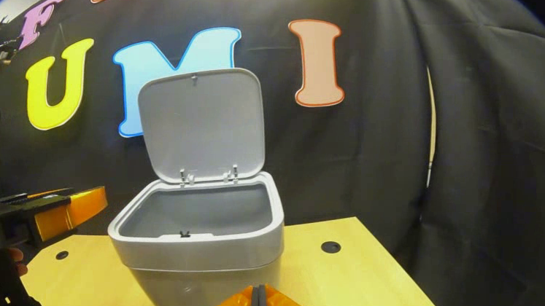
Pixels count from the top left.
- Please tell me whether the spot at pixel (134, 151) or the spot at pixel (390, 271) is farther from the camera.
1) the spot at pixel (134, 151) 2) the spot at pixel (390, 271)
- 1) the spot at pixel (134, 151)
- Please tell me whether the spot at pixel (252, 256) or the spot at pixel (234, 227) is farther from the camera.
1) the spot at pixel (234, 227) 2) the spot at pixel (252, 256)
- 1) the spot at pixel (234, 227)
- Please tell me whether the spot at pixel (369, 258) or the spot at pixel (314, 124) is farther from the camera.
1) the spot at pixel (314, 124) 2) the spot at pixel (369, 258)
- 1) the spot at pixel (314, 124)
- Depth of the spot at pixel (389, 210) from the viewer?
1) 26.3cm 2) 68.6cm 3) 42.5cm
- 2) 68.6cm
- What's the as-the-crow-flies distance from the spot at pixel (390, 271) to the spot at pixel (134, 151)?
1) 204.2cm 2) 120.9cm 3) 71.6cm 4) 345.0cm
- 3) 71.6cm
- Length of the straight line joining the spot at pixel (369, 258) and the spot at pixel (234, 227)?
1) 34.4cm 2) 4.0cm 3) 16.8cm 4) 8.2cm
- 1) 34.4cm
- I'd like to know the distance between the spot at pixel (314, 124) and the spot at pixel (389, 210).
1) 76.6cm 2) 21.8cm 3) 40.8cm
- 3) 40.8cm
